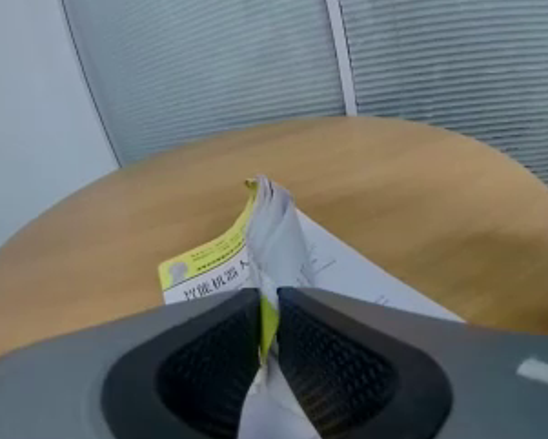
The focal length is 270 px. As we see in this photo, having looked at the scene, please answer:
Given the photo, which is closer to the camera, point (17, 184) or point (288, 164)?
point (288, 164)

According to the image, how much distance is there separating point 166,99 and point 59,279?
32.64 inches

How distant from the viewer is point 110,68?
3.096ft

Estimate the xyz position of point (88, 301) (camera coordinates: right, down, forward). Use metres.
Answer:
(-0.227, 0.111, 0.310)

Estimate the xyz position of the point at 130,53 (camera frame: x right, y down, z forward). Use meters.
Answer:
(-0.580, -0.635, 0.881)

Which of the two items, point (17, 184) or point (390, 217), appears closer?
point (390, 217)

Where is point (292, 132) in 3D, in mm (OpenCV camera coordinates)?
(48, -223, 680)

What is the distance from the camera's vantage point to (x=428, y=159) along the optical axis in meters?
0.41

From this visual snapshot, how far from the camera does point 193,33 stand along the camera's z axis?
777 mm

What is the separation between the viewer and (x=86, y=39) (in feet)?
2.91

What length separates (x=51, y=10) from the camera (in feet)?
2.63

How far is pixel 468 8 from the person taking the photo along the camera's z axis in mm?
519

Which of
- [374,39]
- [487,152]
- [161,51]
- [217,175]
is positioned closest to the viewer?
[487,152]

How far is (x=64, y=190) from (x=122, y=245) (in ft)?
3.44

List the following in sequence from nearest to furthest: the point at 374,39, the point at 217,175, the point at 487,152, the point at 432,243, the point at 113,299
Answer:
the point at 432,243 < the point at 113,299 < the point at 487,152 < the point at 217,175 < the point at 374,39

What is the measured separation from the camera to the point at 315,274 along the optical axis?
0.27 meters

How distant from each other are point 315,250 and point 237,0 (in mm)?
815

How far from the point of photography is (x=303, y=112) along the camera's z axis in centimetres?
84.2

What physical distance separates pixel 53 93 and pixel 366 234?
142.7cm

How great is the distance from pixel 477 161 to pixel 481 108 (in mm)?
497

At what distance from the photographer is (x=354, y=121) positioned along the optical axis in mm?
648

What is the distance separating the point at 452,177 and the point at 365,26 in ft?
1.84
